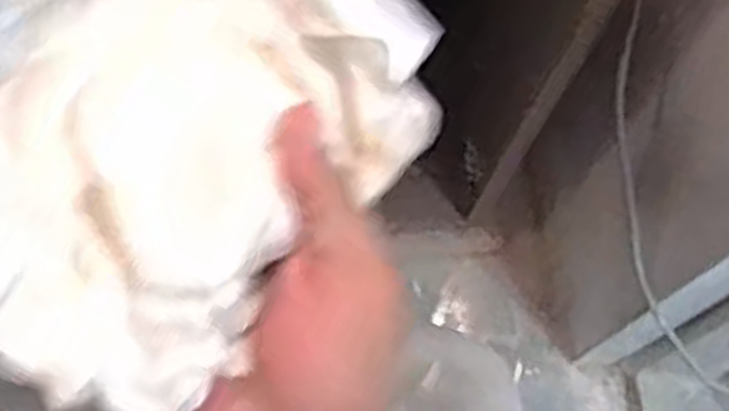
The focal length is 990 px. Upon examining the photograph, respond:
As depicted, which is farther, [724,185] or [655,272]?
[655,272]

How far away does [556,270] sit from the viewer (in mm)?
1031

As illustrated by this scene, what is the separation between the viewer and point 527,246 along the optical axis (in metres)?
1.058

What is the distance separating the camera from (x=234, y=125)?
0.340 metres

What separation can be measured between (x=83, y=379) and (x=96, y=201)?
0.057 meters

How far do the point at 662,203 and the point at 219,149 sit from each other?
0.559 meters

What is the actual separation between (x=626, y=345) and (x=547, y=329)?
97 millimetres

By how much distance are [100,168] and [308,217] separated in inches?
2.82

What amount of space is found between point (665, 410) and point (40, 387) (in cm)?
82.2

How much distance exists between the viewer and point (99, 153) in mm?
328

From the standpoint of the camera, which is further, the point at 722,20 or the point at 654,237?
the point at 654,237

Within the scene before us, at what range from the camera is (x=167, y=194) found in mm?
329

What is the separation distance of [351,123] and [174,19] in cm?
7.2

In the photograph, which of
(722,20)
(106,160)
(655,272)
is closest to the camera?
(106,160)

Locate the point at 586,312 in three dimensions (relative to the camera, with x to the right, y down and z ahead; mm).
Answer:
(217, 104, 1005)

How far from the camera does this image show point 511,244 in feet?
3.518

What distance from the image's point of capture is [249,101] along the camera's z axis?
0.343 metres

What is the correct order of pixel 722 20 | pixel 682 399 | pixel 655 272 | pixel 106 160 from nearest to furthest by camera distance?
pixel 106 160, pixel 722 20, pixel 655 272, pixel 682 399

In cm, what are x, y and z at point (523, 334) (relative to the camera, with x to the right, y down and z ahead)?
(16.4, 13.2, 105.8)

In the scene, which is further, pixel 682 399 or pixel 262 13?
pixel 682 399

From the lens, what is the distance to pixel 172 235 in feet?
1.062

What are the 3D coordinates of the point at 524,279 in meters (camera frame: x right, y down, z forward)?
(0.168, 0.076, 1.070)

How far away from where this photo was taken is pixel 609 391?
1033 millimetres
